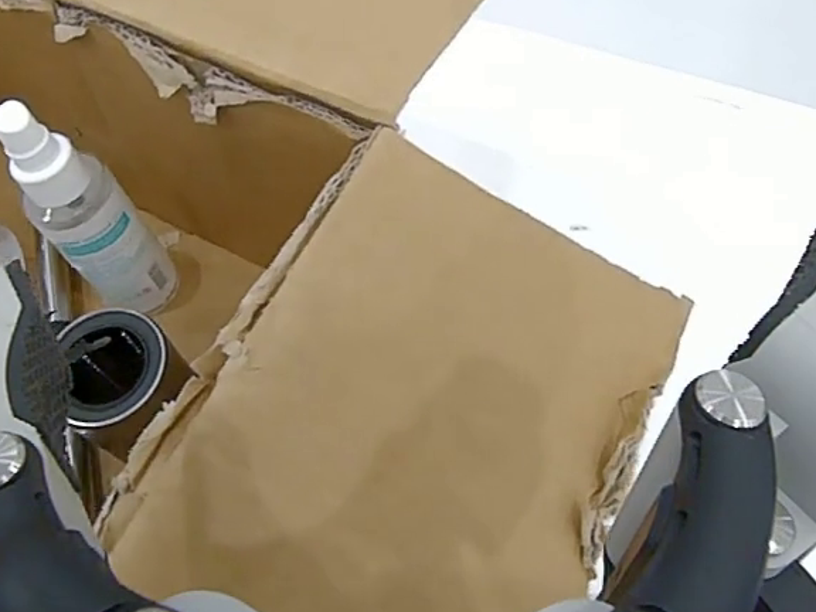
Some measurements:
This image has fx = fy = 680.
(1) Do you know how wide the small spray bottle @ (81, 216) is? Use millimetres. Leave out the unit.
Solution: 39
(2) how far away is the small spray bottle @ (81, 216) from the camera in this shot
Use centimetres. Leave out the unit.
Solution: 29.9
